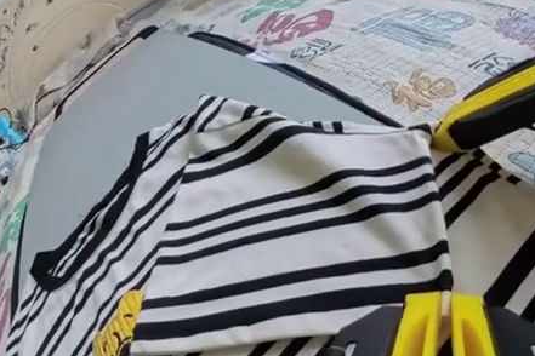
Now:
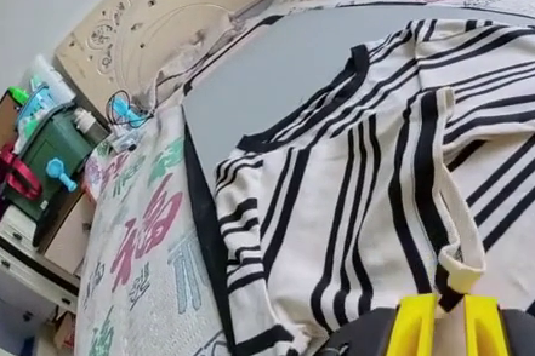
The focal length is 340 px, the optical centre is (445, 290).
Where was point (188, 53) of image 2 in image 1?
[72, 62]
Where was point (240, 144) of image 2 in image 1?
[35, 270]
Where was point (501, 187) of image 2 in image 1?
out of view
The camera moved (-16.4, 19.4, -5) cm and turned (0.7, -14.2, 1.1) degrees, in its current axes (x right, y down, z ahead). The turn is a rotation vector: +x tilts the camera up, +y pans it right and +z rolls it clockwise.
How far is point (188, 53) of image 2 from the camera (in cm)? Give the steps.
Same point in image 1: (72, 62)
Lens distortion: too large to triangulate
Depth ≈ 106.9 cm
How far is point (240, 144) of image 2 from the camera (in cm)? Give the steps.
Same point in image 1: (35, 270)
Lens distortion: too large to triangulate
Depth ≈ 40.7 cm
